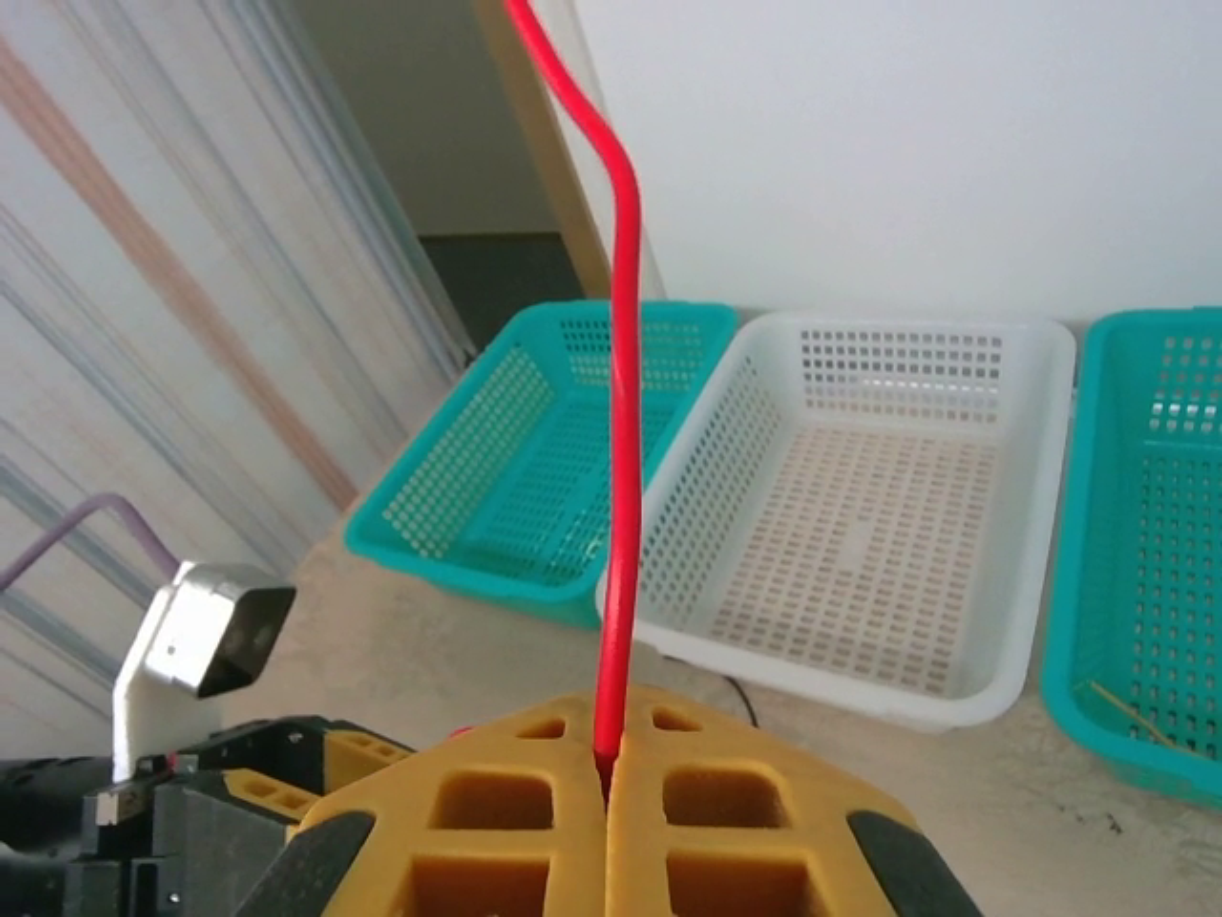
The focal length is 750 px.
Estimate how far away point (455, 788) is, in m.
0.071
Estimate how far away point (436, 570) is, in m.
0.589
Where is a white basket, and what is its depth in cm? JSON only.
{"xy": [850, 497], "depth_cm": 63.4}
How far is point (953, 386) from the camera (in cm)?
63.3
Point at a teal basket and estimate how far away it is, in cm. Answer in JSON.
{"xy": [489, 507], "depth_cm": 77.0}
